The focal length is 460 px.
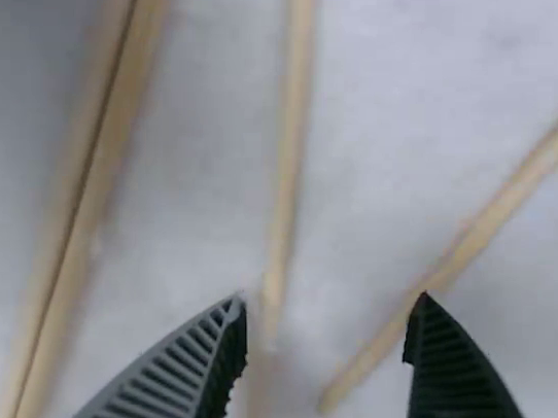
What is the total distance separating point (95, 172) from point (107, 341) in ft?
0.174

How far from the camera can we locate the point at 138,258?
129 mm

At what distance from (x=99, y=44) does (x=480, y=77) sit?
89 mm

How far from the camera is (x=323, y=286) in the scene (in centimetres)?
13.2

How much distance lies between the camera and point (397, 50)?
10.9 cm

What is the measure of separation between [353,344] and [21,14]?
122 millimetres

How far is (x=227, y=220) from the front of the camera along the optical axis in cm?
12.5

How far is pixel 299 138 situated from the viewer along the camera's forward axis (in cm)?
11.7

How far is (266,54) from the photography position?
0.360 ft

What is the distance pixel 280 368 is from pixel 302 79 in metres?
0.086

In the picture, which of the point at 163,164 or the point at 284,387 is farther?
the point at 284,387

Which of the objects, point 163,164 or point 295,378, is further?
point 295,378

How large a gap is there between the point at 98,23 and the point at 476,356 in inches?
4.29

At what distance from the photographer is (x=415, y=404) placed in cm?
8.3

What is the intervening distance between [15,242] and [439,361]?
0.112 metres

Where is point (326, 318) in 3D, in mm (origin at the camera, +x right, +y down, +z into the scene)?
(14, 32, 136)

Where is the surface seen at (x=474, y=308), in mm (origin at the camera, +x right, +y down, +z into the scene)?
(56, 29, 134)

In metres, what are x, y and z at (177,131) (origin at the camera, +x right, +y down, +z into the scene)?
(-0.025, -0.019, 0.116)

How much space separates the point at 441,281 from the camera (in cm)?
13.1

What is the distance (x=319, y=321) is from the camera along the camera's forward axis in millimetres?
136
